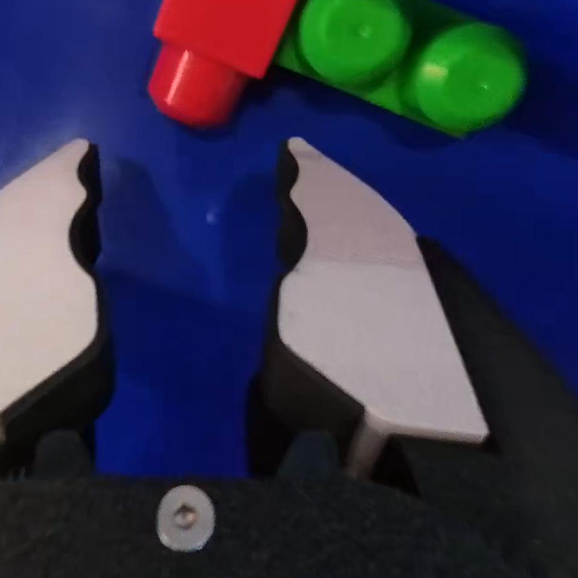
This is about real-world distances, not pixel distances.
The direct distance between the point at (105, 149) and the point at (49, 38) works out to 4cm.
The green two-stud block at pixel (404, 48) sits 12cm from the camera.
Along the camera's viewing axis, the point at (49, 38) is 13cm out.
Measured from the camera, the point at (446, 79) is 12cm away.
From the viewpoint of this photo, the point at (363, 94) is 14cm away.
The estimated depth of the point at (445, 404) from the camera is 7cm.
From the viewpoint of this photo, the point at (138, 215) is 17cm away.
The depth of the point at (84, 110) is 15cm.
